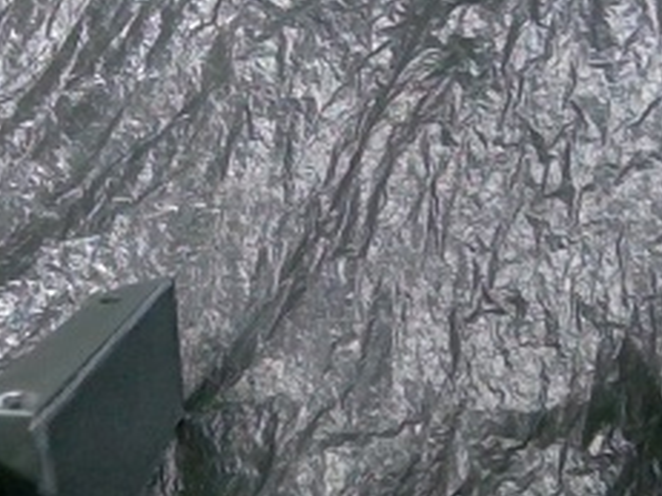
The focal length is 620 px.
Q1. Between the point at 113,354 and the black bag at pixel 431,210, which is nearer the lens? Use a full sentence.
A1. Of the point at 113,354 and the black bag at pixel 431,210, the one nearer the lens is the point at 113,354.

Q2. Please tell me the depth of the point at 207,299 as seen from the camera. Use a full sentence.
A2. From the lens, the point at 207,299 is about 10.6 centimetres away.

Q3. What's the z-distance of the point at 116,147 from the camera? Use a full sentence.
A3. The estimated depth of the point at 116,147 from the camera is 12.5 centimetres.

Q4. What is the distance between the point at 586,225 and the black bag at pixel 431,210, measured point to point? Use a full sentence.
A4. In the real scene, the point at 586,225 and the black bag at pixel 431,210 are separated by 3.5 centimetres, point to point.

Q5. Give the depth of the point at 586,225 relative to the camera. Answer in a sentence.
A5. The distance between the camera and the point at 586,225 comes out to 12.5 centimetres.

